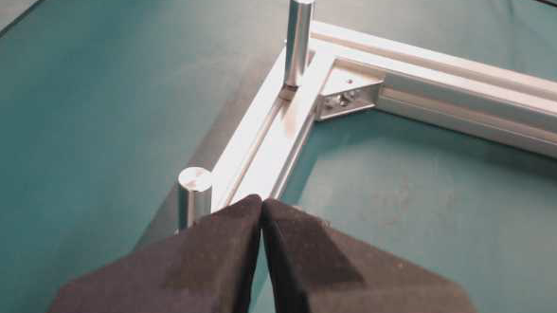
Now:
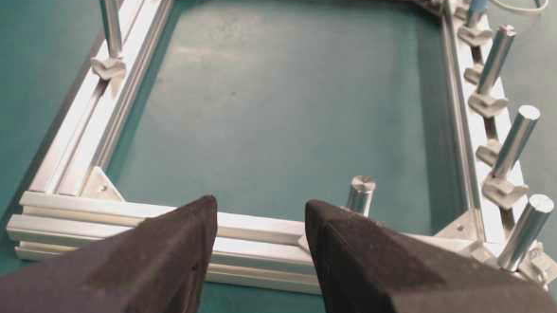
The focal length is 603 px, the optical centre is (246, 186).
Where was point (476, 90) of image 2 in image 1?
out of view
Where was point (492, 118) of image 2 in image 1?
out of view
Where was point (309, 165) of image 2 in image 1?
out of view
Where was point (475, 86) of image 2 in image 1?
out of view
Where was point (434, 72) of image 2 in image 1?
out of view
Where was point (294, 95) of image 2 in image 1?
out of view
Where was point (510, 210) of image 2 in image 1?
out of view
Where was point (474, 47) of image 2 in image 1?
out of view
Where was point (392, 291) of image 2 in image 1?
on the gripper
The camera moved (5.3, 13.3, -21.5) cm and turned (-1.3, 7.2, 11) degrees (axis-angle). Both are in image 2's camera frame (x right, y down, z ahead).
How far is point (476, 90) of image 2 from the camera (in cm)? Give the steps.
Same point in image 1: out of view, so can't triangulate
Depth: about 42.9 cm
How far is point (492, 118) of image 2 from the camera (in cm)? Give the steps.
Same point in image 1: out of view, so can't triangulate
Depth: about 41.8 cm
